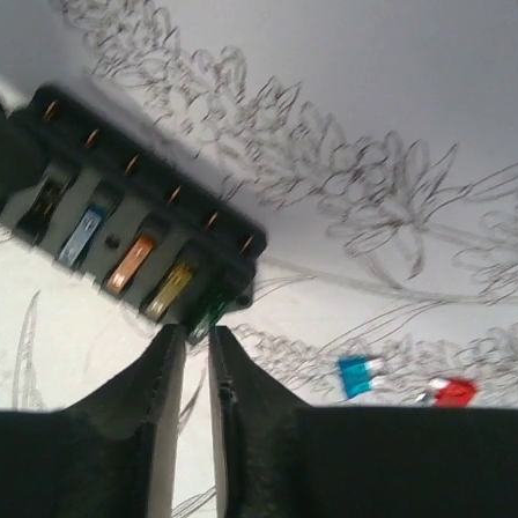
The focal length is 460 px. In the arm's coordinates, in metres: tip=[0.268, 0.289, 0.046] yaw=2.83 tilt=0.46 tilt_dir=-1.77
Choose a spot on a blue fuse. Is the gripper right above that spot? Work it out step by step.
Blue fuse: at (95, 214)
Spot straight below the gripper: (188, 319)
Offset right in the image ≈ -0.031 m
Offset up in the image ≈ 0.036 m
Image right, in the arm's axes = (cos(yaw), sin(yaw)) = (cos(2.83), sin(2.83)) = (-0.952, 0.307)
Image up, in the arm's axes = (-sin(yaw), cos(yaw)) = (-0.307, -0.952)
Move = offset right · image right + offset up · image up = -0.031 · (-0.952, 0.307) + 0.036 · (-0.307, -0.952) = (0.018, -0.044) m
New position = tip + move = (0.268, 0.289) + (0.018, -0.044) = (0.286, 0.245) m
Length of the move = √(0.018² + (-0.044)²) = 0.048 m
Lined up (within 0.02 m)? 0.048 ≥ 0.02, so no
